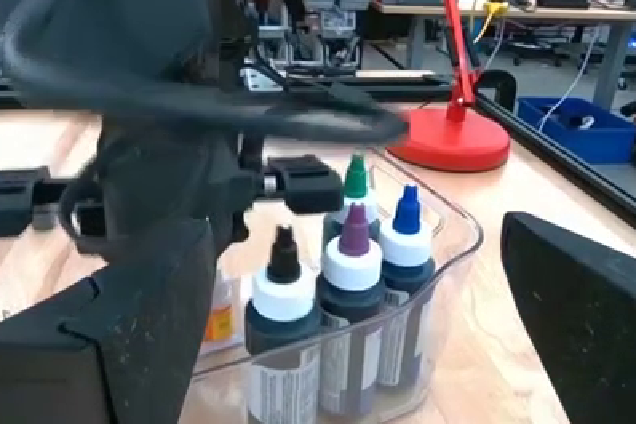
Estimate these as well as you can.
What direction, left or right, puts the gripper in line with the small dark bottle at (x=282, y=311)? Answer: left
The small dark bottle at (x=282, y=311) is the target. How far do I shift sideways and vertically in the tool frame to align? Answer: left: 23mm, then down: 90mm
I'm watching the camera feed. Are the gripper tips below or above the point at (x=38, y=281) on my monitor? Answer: above
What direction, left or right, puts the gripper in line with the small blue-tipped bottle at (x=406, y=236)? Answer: right
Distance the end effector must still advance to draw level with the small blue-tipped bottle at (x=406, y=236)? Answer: 137mm
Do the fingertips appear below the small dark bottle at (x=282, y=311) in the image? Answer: no
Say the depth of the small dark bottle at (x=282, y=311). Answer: 223mm
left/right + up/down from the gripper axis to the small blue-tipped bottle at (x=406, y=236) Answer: right: 38mm, then down: 83mm
